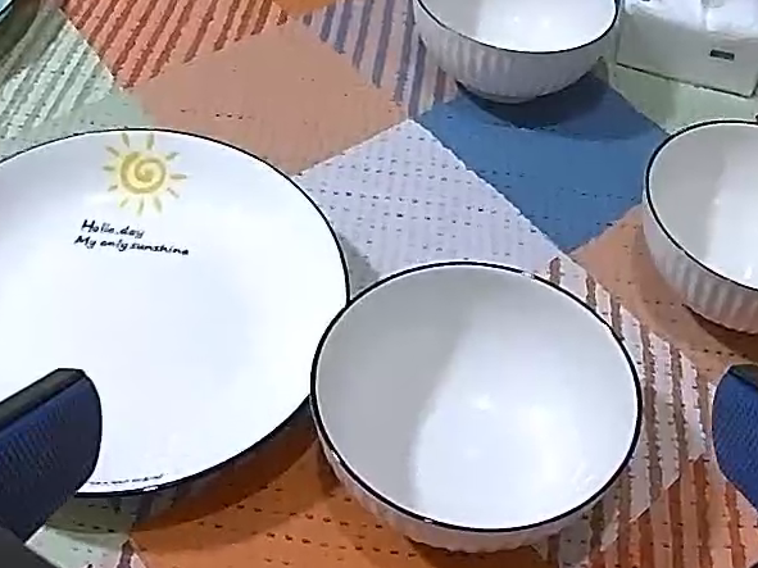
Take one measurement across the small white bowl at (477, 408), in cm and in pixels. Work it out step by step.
True size ≈ 11.5 cm
Edge pixels: (389, 277), (559, 526)
Size in the image = √((559 − 389)² + (526 − 277)²) = 301 px
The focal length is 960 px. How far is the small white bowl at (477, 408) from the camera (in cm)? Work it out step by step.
Depth = focal length × true size ÷ size in the image = 960 × 11.5 ÷ 301 = 36.7 cm
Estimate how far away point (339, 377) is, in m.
0.344
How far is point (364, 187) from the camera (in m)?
0.486
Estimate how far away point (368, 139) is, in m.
0.513
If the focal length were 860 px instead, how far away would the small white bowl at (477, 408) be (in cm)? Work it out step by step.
Depth = focal length × true size ÷ size in the image = 860 × 11.5 ÷ 301 = 32.9 cm
